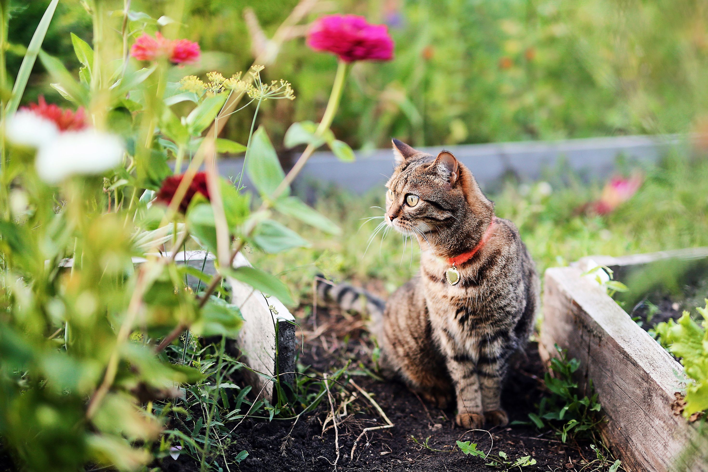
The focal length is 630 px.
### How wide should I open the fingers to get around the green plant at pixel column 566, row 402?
9.7 centimeters

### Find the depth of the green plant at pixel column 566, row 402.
89.9 centimeters

